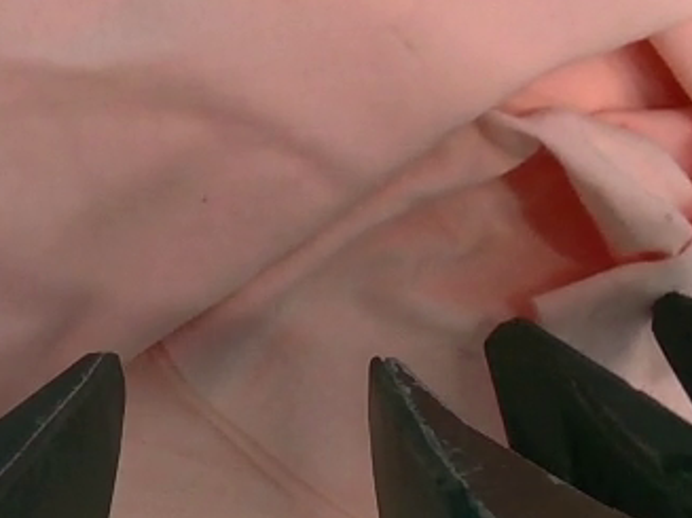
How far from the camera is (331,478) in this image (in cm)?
22.1

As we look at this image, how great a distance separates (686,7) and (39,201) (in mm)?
159

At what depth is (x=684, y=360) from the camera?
0.699ft

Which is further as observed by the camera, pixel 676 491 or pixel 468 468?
pixel 676 491

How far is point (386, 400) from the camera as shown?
0.411 ft

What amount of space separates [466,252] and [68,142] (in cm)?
10.8

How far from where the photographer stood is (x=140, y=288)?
16.4 centimetres

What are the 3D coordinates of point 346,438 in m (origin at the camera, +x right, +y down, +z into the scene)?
(0.000, 0.047, 0.219)

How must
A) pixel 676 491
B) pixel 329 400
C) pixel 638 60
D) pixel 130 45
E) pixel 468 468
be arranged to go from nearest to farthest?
pixel 468 468 → pixel 676 491 → pixel 130 45 → pixel 329 400 → pixel 638 60

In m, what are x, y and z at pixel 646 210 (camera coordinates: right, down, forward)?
(0.068, -0.011, 0.193)

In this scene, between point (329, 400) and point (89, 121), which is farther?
point (329, 400)

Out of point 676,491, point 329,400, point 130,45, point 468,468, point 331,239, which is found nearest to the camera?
point 468,468

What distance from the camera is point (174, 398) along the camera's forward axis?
0.629 feet

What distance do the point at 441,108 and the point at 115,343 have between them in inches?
3.22

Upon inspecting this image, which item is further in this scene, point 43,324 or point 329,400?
point 329,400

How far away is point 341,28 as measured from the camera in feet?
0.53

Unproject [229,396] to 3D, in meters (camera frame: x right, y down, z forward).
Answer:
(-0.028, 0.033, 0.199)

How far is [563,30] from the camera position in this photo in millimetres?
184

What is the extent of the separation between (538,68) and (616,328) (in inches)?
2.96

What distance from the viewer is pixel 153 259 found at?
163 millimetres

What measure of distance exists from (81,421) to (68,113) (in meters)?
0.07

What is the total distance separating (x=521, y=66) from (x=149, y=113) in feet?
0.26

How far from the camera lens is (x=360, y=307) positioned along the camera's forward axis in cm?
21.2
